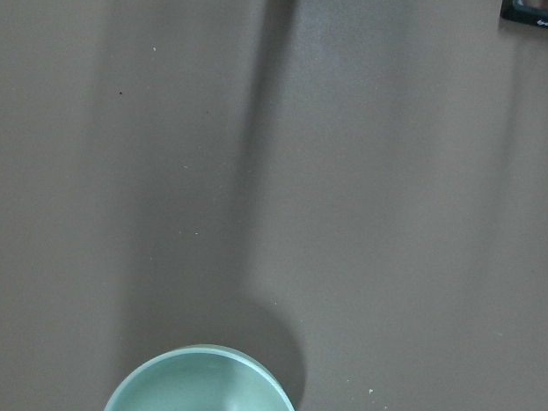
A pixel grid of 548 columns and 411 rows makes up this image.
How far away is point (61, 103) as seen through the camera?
322 mm

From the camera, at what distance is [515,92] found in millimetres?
314

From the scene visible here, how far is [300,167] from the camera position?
0.318m

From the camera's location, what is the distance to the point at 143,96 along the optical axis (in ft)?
1.052

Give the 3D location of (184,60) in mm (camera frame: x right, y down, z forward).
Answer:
(-70, -114, 320)

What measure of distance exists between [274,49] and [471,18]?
155 mm

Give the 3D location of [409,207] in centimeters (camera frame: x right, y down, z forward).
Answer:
(10.6, 0.1, 31.6)

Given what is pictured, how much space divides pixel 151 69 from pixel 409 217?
0.233m

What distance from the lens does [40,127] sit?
12.68 inches

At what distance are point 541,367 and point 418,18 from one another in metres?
0.288

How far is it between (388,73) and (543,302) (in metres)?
0.215

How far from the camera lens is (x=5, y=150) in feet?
1.058

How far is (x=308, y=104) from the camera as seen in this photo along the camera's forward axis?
318 mm

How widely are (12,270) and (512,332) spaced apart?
0.394m

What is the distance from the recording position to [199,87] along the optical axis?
12.59 inches

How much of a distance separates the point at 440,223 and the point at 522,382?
0.457 ft

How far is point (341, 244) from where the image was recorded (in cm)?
31.7

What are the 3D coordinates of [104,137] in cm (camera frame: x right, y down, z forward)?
(-13.3, -5.3, 32.1)
